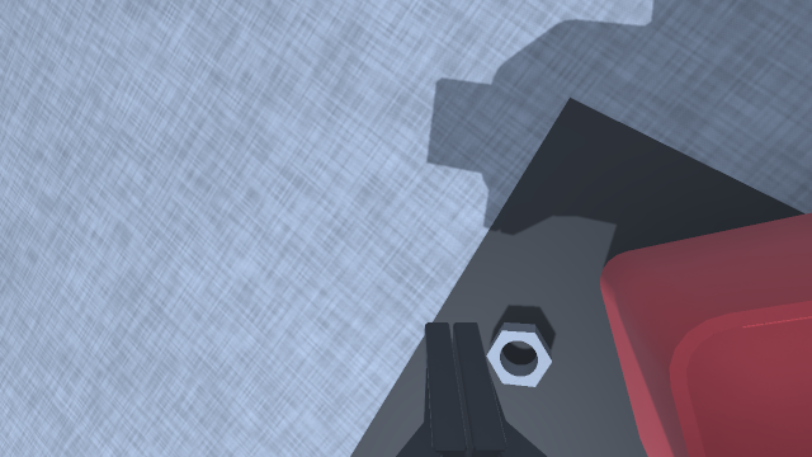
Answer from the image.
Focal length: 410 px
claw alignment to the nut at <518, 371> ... right 3.0 cm, then down 3.9 cm
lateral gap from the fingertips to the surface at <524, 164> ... right 3.2 cm
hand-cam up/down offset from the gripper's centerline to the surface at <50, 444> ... down 14.4 cm
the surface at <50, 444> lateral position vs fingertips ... left 21.6 cm
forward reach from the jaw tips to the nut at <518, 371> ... 3.4 cm
